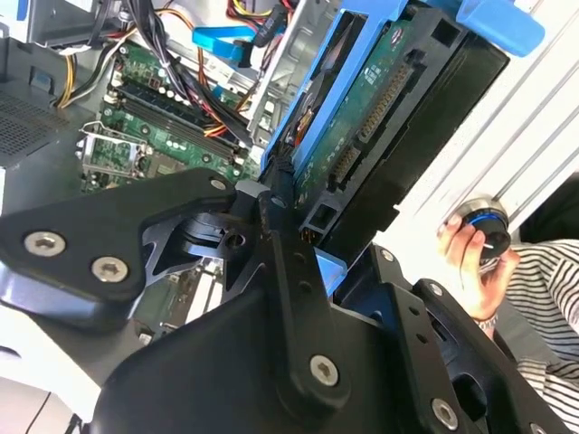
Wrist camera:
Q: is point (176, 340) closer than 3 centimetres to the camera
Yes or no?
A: No.
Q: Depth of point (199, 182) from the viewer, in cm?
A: 10.6 centimetres.
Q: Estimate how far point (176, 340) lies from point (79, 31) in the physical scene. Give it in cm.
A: 30.9 centimetres.
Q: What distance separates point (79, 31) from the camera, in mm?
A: 279 millimetres.
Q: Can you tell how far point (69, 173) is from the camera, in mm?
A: 408 millimetres.
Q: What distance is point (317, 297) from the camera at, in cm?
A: 7.9 centimetres.
